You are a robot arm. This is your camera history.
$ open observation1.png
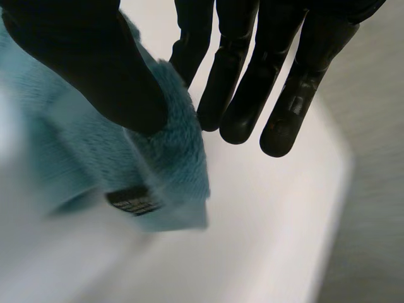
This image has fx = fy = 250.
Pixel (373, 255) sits 28.7 inches from the camera.
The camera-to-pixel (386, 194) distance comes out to 24.8 inches.
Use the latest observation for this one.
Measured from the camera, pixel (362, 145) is 24.1 inches away.
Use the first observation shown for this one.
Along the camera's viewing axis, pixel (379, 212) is 26.0 inches out.
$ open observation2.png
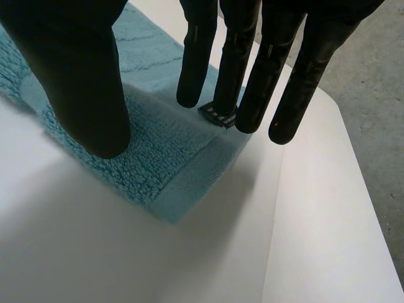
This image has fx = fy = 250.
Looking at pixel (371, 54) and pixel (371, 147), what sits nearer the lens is pixel (371, 54).
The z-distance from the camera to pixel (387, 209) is 28.0 inches.
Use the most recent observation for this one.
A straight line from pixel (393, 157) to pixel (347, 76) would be 9.8 inches long.
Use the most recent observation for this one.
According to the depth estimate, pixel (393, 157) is 25.1 inches from the camera.
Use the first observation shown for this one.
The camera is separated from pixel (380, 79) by 20.9 inches.
